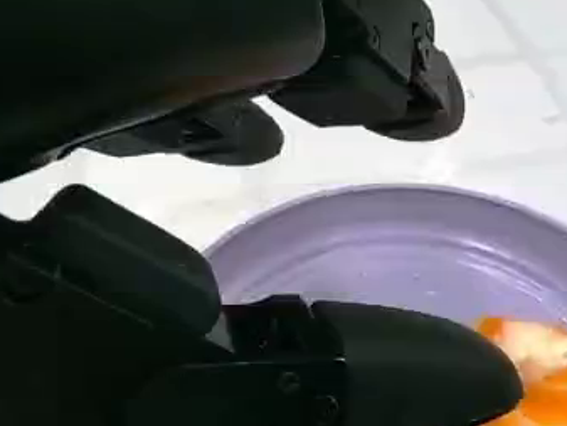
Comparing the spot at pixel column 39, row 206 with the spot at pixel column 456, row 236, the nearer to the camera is the spot at pixel column 456, row 236.
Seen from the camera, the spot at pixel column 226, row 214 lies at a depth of 32.1 cm.
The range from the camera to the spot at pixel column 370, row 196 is 28.4 cm.
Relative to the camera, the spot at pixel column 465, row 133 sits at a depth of 35.1 cm.
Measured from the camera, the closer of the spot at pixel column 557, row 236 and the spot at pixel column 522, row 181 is the spot at pixel column 557, row 236.
